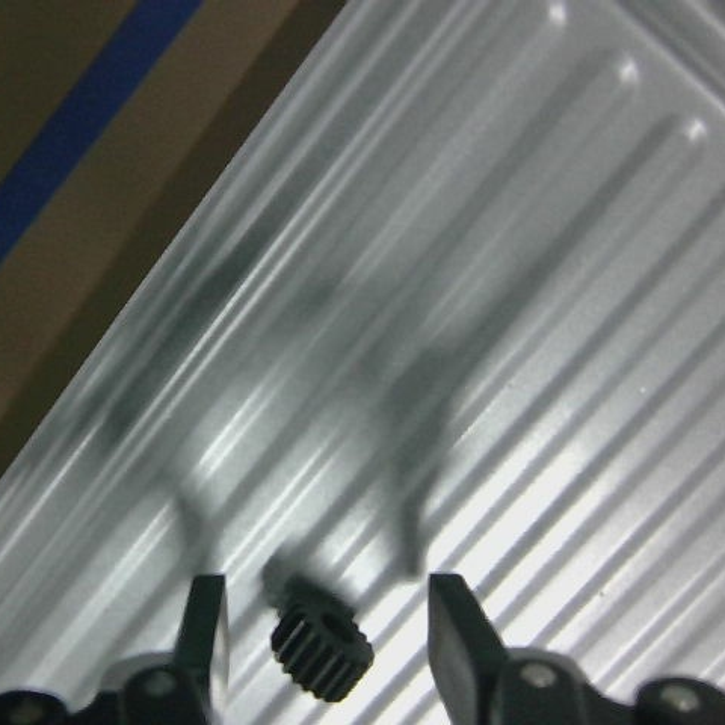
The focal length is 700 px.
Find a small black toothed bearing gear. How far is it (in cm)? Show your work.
Pixel: (320, 645)
Edges: (281, 612), (361, 676)
Apparent size = √((361 − 281)² + (676 − 612)²) = 102 px
Actual size ≈ 2.2 cm
Distance from the camera = focal length × actual size / apparent size = 700 × 2.2 / 102 = 15.1 cm
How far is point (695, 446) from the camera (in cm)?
15.6
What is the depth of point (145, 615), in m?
0.165
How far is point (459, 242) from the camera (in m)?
0.147
